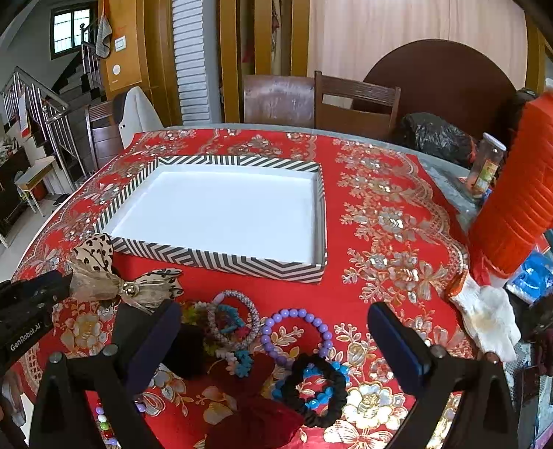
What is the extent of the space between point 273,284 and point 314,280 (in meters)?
0.046

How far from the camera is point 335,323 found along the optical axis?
215 millimetres

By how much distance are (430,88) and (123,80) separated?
167.3cm

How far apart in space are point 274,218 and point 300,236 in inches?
1.97

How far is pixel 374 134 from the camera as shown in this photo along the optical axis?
0.907m

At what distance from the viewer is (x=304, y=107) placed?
0.945m

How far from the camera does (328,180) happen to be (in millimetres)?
420

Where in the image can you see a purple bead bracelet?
(295,334)

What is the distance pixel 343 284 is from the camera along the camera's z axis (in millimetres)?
252

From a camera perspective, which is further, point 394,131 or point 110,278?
point 394,131

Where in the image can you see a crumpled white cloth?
(489,321)

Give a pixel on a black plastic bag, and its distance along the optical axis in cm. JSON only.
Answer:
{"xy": [434, 137], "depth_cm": 65.6}

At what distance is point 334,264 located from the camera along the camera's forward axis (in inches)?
10.78

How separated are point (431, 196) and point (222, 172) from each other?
444 mm

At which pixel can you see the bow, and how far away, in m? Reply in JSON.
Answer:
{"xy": [109, 276], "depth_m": 0.175}

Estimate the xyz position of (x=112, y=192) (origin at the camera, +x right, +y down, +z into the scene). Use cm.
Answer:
(-35.7, -7.6, 39.6)

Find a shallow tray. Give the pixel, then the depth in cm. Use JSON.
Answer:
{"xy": [223, 260], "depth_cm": 23.9}

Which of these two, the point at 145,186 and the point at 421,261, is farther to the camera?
the point at 145,186

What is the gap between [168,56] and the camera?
2.853 ft

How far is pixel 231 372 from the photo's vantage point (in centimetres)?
15.9

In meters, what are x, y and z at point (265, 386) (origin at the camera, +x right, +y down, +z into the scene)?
(-0.010, 0.146, 0.165)

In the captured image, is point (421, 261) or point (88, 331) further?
point (421, 261)

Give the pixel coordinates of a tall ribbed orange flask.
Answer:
(525,206)
